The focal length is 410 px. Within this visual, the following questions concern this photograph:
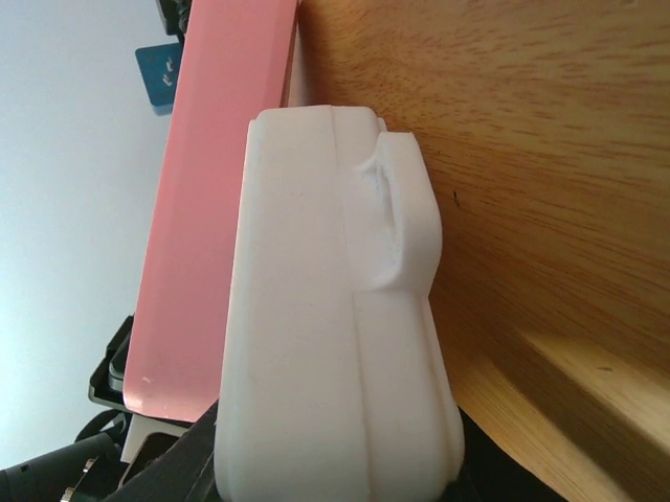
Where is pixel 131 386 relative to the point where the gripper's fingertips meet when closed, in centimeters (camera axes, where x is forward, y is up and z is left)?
(1.5, -0.4, 5.5)

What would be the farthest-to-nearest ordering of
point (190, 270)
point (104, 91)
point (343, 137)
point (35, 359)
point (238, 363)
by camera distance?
point (35, 359) > point (104, 91) > point (190, 270) > point (343, 137) > point (238, 363)

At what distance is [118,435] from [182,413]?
0.667ft

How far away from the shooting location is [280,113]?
89 mm

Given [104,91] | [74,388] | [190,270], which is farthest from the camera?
[74,388]

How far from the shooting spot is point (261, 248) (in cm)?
7.0

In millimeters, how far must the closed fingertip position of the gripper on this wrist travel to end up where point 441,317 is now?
37

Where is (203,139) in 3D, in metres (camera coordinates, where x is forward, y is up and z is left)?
(0.114, 0.030, 0.036)

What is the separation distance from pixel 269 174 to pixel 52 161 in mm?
689

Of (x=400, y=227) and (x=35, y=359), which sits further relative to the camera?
(x=35, y=359)

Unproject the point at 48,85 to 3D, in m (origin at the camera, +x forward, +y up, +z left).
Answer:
(0.579, 0.232, 0.403)

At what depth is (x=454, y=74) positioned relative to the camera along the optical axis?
78 millimetres

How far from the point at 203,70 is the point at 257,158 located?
5.2cm

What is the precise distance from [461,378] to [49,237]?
29.05 inches

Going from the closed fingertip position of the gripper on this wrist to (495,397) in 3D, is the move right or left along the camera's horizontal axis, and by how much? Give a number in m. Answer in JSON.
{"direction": "right", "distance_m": 0.039}

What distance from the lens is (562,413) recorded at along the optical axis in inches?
3.08

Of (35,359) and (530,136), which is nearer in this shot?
(530,136)

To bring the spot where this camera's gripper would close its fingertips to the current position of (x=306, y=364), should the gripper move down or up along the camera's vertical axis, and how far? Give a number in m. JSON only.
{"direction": "up", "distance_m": 0.017}

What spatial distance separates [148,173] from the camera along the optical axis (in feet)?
2.214

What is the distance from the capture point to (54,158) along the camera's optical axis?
618mm

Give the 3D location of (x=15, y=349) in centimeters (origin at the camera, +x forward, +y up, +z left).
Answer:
(70.2, -17.6, 54.6)

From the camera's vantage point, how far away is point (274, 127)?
0.086 metres

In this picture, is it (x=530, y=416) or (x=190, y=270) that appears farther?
(x=190, y=270)

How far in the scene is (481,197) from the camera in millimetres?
82

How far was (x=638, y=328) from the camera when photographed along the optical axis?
0.059m

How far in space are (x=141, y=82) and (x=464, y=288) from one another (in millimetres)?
668

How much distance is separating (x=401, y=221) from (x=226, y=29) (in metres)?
0.091
